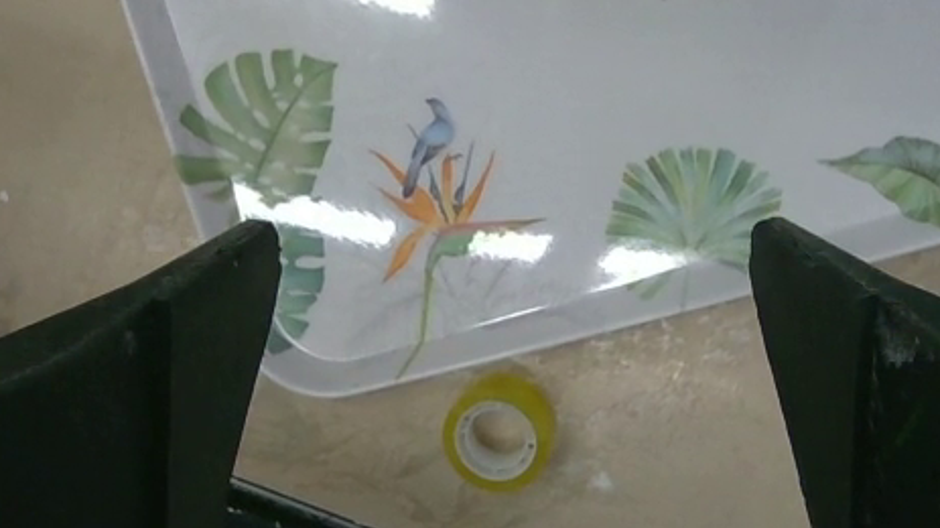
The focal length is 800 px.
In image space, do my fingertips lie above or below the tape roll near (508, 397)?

Above

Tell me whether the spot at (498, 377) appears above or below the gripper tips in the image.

Below

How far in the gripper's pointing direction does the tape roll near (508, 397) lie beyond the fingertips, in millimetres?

About 50 millimetres

